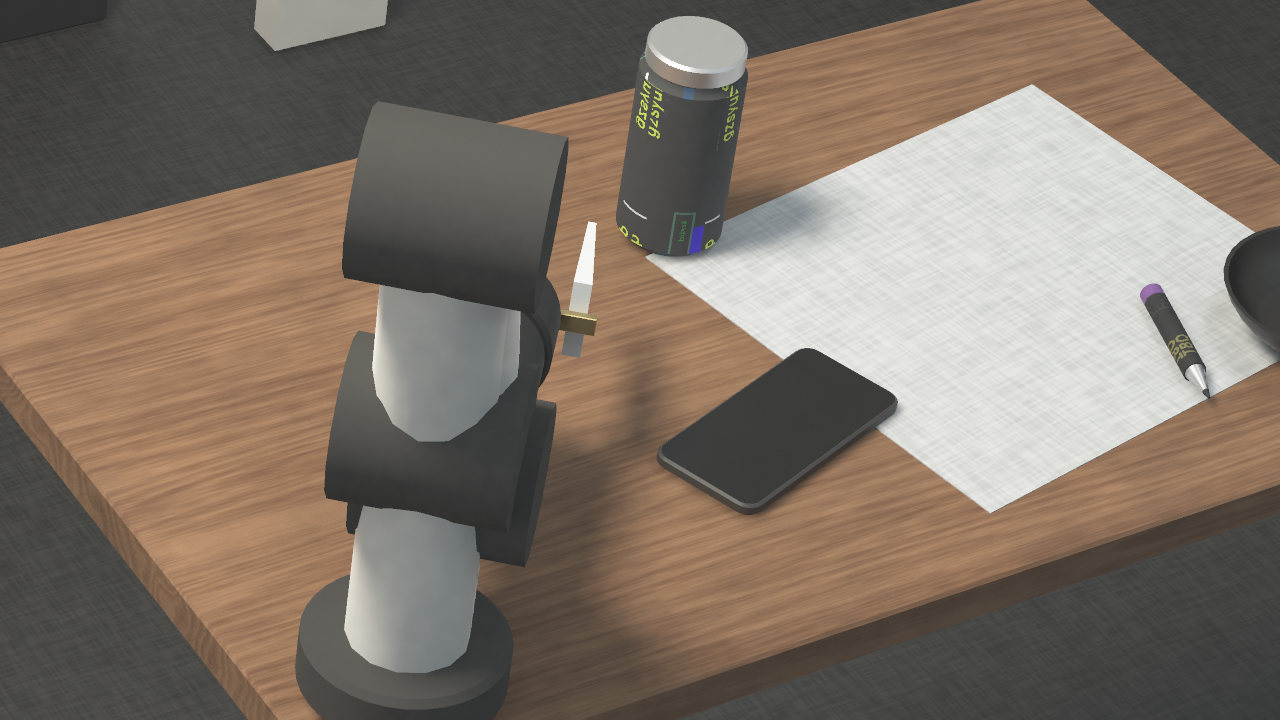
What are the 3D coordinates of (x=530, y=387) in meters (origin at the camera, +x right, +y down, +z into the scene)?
(-0.056, 0.014, 2.235)

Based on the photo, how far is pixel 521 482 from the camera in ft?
7.452

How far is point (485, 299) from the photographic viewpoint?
7.012ft

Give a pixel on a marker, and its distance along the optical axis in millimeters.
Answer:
[1175,336], 2692 millimeters

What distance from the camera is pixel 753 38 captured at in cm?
431.8

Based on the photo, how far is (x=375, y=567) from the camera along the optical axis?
2.288m

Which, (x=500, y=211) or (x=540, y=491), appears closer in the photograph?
(x=500, y=211)

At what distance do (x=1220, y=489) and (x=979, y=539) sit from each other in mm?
166

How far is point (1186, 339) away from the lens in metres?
2.689

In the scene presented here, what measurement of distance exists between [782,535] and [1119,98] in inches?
21.83

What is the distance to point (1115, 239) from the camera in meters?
2.791

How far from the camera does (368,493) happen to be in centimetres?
224.3

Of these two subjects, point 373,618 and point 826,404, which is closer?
point 373,618

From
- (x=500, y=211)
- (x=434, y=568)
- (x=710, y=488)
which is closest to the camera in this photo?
(x=500, y=211)

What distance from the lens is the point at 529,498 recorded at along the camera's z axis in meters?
2.271

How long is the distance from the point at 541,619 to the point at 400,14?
1.917 m

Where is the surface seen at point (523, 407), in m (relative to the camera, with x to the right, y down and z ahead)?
(-0.060, 0.024, 2.226)

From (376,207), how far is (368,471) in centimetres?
18.1
